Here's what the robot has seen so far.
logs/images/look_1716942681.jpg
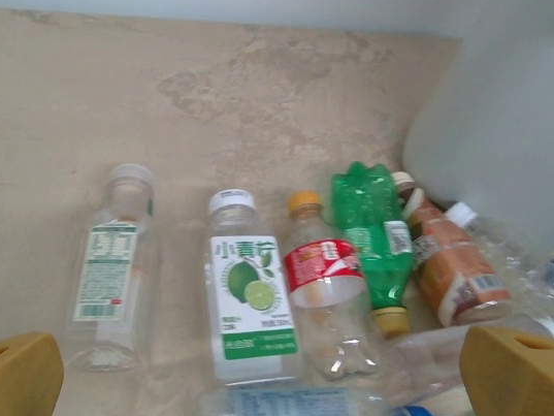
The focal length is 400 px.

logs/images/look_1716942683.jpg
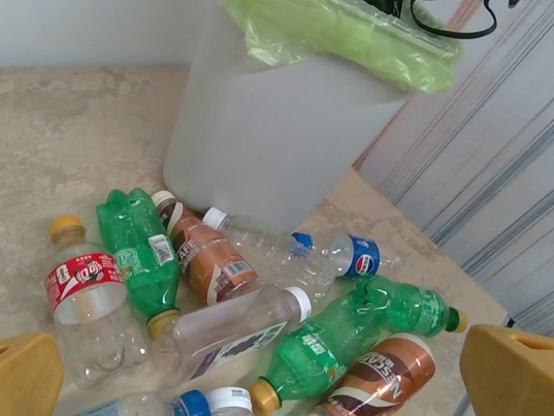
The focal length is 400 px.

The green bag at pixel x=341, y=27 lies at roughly 31.4 centimetres from the camera.
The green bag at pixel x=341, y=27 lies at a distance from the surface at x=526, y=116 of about 47.8 centimetres.
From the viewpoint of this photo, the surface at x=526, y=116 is 64.8 centimetres away.
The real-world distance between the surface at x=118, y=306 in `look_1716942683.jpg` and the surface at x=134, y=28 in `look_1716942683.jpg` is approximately 51.8 centimetres.
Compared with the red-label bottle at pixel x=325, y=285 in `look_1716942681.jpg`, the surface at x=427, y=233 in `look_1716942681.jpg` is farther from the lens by 7.3 centimetres.
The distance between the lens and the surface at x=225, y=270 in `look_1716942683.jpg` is 38.7 centimetres.
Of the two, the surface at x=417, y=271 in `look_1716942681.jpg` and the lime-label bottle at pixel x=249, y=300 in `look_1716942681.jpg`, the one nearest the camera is the lime-label bottle at pixel x=249, y=300 in `look_1716942681.jpg`.
